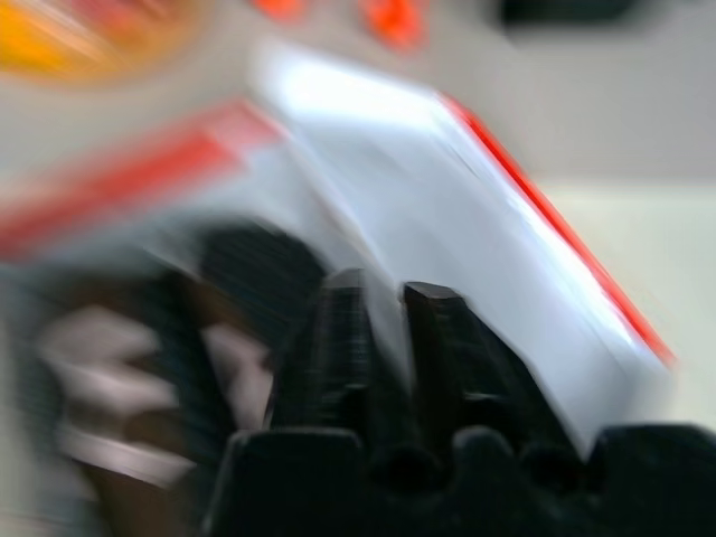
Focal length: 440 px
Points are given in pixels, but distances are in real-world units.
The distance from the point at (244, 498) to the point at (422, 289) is 5.4 centimeters.
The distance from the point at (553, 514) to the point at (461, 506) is 1.0 centimeters.
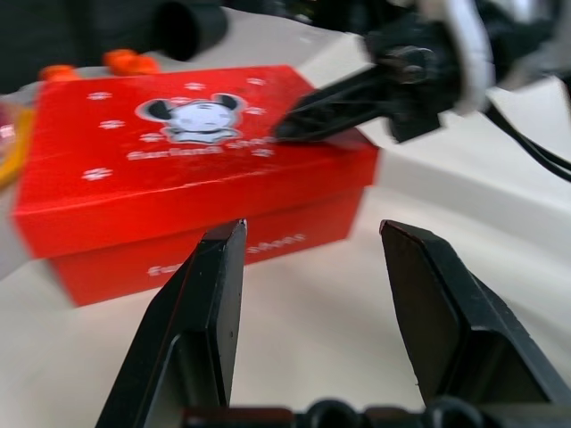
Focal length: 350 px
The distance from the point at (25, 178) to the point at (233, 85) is 15.2 centimeters.
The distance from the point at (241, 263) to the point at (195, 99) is 19.8 centimeters.
